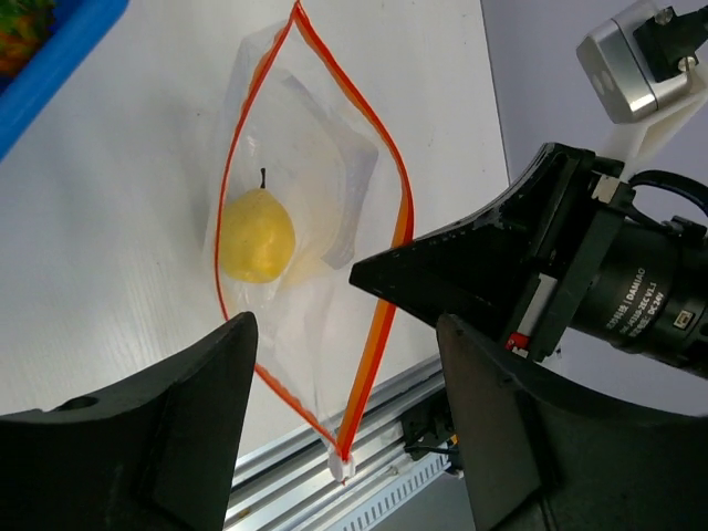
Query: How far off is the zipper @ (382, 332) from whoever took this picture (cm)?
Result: 24.5 cm
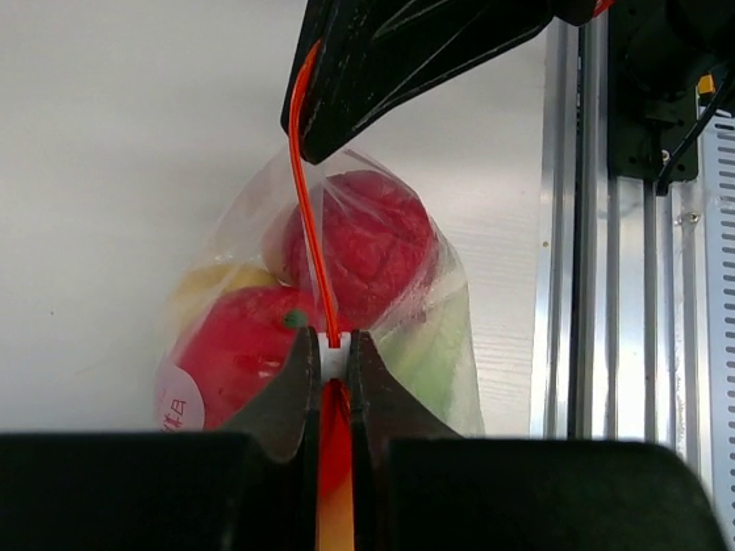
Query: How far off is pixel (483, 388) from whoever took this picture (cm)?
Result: 37.0 cm
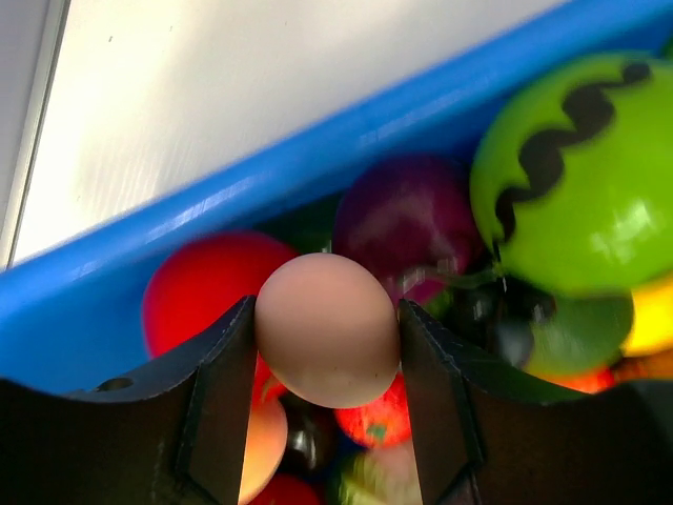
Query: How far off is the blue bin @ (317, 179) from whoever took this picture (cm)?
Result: 14.3 cm
